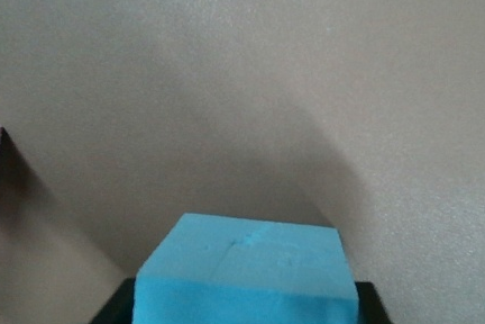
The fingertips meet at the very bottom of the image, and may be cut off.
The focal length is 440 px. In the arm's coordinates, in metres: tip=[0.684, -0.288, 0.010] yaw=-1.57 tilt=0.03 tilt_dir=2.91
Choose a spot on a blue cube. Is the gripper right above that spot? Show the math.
Blue cube: at (246, 307)
Going straight down, the gripper lands at: (249, 311)
Gap right in the picture ≈ 0.003 m
Gap up in the picture ≈ 0.025 m
Picture right, in the arm's axes = (cos(yaw), sin(yaw)) = (cos(-1.57), sin(-1.57)) = (0.001, -1.000)
Picture up, in the arm's axes = (-sin(yaw), cos(yaw)) = (1.000, 0.001)
Move = gap right × picture right + gap up × picture up = 0.003 × (0.001, -1.000) + 0.025 × (1.000, 0.001) = (0.025, -0.003) m
Goal = tip + move = (0.684, -0.288) + (0.025, -0.003) = (0.709, -0.291) m
Distance to move = √(0.025² + (-0.003)²) = 0.025 m
Lined up (within 0.02 m)? 0.025 ≥ 0.02, so no
